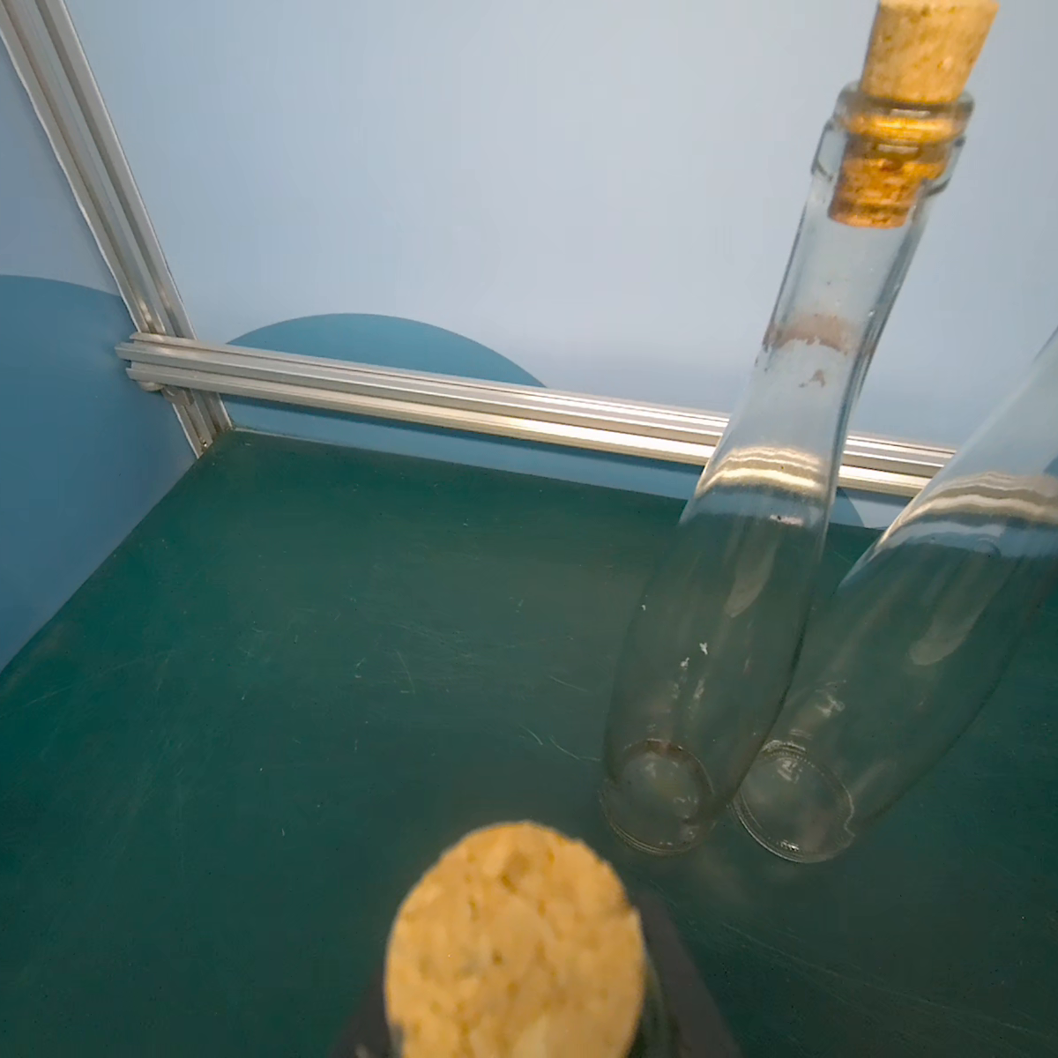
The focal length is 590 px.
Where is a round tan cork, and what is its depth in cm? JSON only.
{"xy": [516, 972], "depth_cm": 7.0}
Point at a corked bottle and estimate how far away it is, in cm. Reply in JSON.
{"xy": [716, 622], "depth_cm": 20.9}
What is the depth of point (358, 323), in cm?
51.8
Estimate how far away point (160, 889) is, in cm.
32.5
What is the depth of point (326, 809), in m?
0.353
